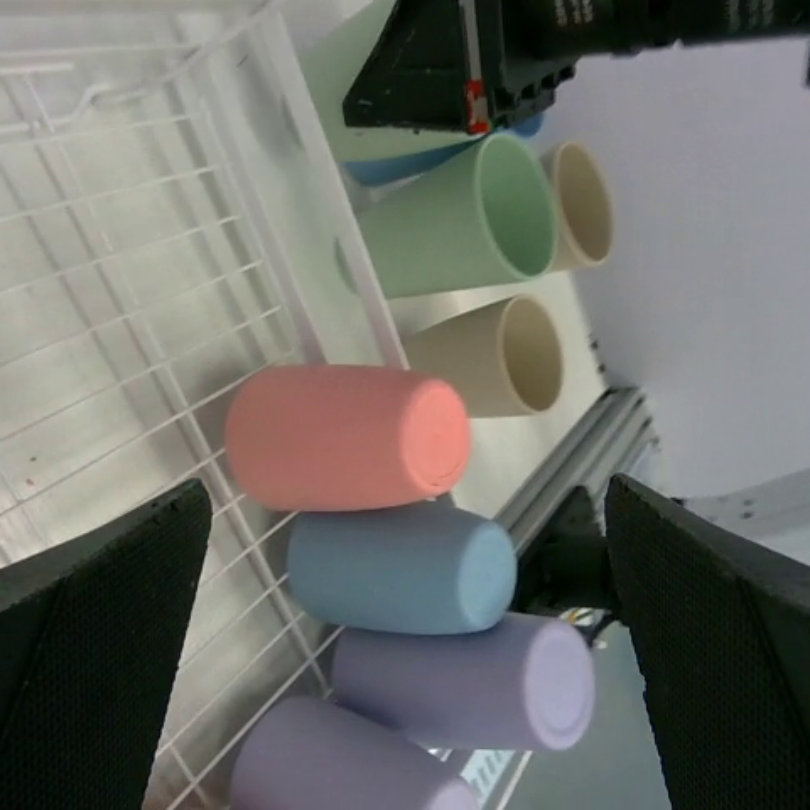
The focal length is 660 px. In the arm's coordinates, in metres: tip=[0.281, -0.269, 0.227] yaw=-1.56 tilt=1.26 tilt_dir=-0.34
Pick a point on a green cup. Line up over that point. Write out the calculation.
Green cup: at (473, 223)
Going straight down, the gripper lands at: (48, 524)
Gap right in the image ≈ 0.157 m
Gap up in the image ≈ 0.162 m
Image right, in the arm's axes = (cos(yaw), sin(yaw)) = (cos(-1.56), sin(-1.56)) = (0.011, -1.000)
Image up, in the arm's axes = (-sin(yaw), cos(yaw)) = (1.000, 0.011)
Move = gap right × image right + gap up × image up = 0.157 × (0.011, -1.000) + 0.162 × (1.000, 0.011) = (0.164, -0.155) m
Goal = tip + move = (0.281, -0.269) + (0.164, -0.155) = (0.445, -0.424) m
Distance to move = √(0.164² + (-0.155)²) = 0.226 m
Already lined up (within 0.02 m)? 0.226 ≥ 0.02, so no
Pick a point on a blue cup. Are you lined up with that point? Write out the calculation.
Blue cup: at (372, 172)
Going straight down, the gripper lands at: (48, 524)
Gap right in the image ≈ 0.174 m
Gap up in the image ≈ 0.244 m
Image right, in the arm's axes = (cos(yaw), sin(yaw)) = (cos(-1.56), sin(-1.56)) = (0.011, -1.000)
Image up, in the arm's axes = (-sin(yaw), cos(yaw)) = (1.000, 0.011)
Move = gap right × image right + gap up × image up = 0.174 × (0.011, -1.000) + 0.244 × (1.000, 0.011) = (0.246, -0.171) m
Goal = tip + move = (0.281, -0.269) + (0.246, -0.171) = (0.527, -0.440) m
Distance to move = √(0.246² + (-0.171)²) = 0.300 m
Lined up (within 0.02 m)? 0.300 ≥ 0.02, so no
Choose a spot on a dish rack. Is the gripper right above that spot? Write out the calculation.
Dish rack: at (108, 228)
Going straight down, the gripper lands at: (48, 524)
Gap right in the image ≈ 0.011 m
Gap up in the image ≈ 0.147 m
Image right, in the arm's axes = (cos(yaw), sin(yaw)) = (cos(-1.56), sin(-1.56)) = (0.011, -1.000)
Image up, in the arm's axes = (-sin(yaw), cos(yaw)) = (1.000, 0.011)
Move = gap right × image right + gap up × image up = 0.011 × (0.011, -1.000) + 0.147 × (1.000, 0.011) = (0.147, -0.009) m
Goal = tip + move = (0.281, -0.269) + (0.147, -0.009) = (0.428, -0.278) m
Distance to move = √(0.147² + (-0.009)²) = 0.147 m
Lined up (within 0.02 m)? 0.147 ≥ 0.02, so no
